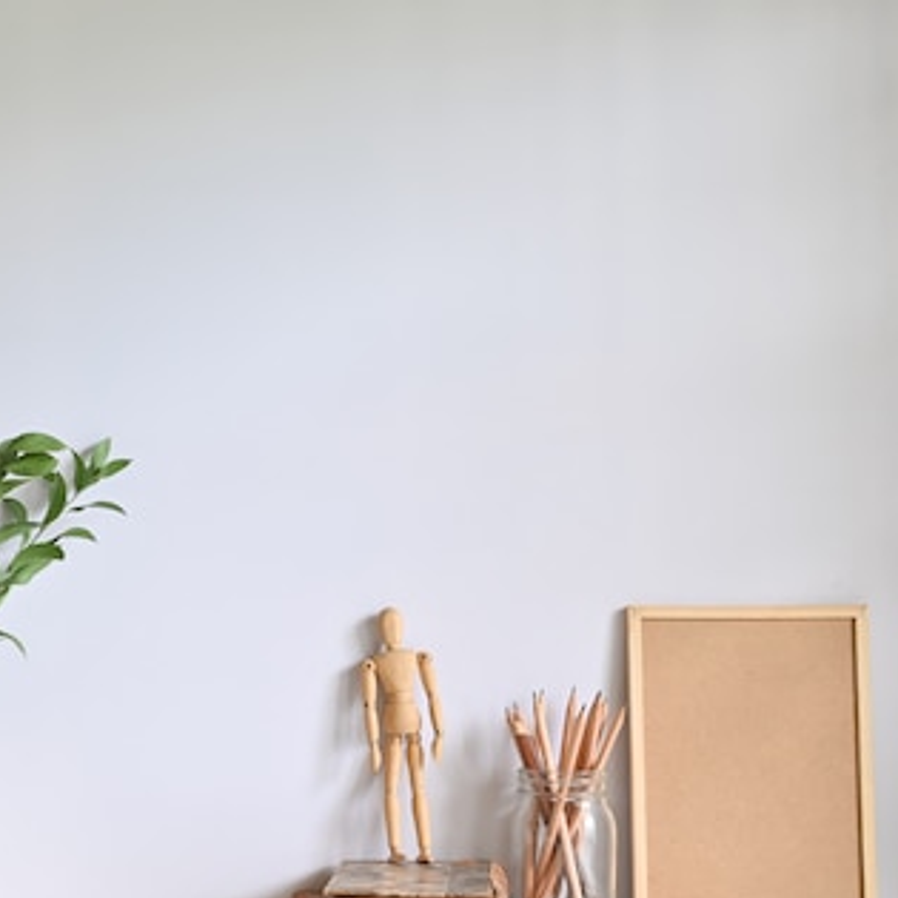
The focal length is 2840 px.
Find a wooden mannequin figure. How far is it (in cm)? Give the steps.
Location: (400, 728)
Opposite edges: (391, 611), (403, 859)
Span in the image = √((403 - 391)² + (859 - 611)²) = 248 px
Real span ≈ 18.1 cm
Depth = focal length · real span / span in the image = 2840 · 18.1 / 248 = 207.3 cm
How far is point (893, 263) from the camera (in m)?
2.085
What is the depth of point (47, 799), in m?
2.108
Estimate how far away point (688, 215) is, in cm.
209.3
